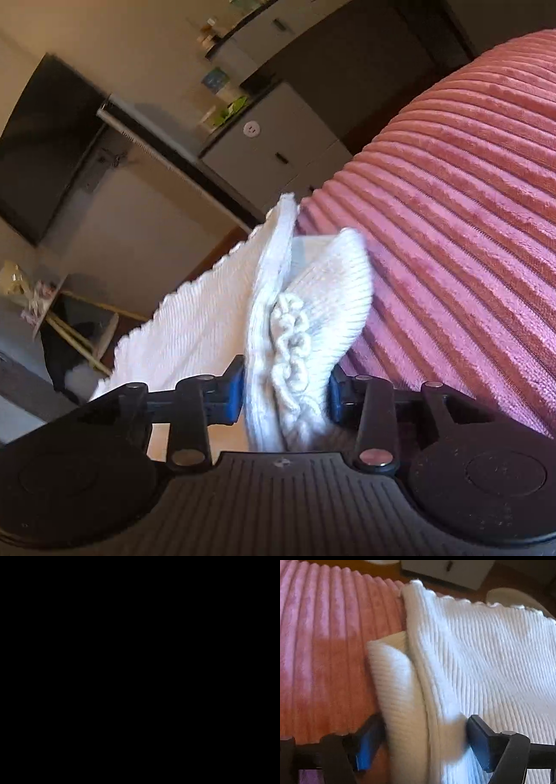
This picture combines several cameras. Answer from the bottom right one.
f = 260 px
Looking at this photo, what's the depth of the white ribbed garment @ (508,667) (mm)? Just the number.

199

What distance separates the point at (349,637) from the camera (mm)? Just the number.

181

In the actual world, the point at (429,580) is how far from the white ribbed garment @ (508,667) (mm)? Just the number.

1084

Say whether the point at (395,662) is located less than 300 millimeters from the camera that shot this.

Yes.

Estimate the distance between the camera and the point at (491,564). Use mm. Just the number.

1086

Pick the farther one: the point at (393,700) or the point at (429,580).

point at (429,580)

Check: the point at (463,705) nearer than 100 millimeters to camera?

No.

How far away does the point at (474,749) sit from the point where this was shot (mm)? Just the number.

127

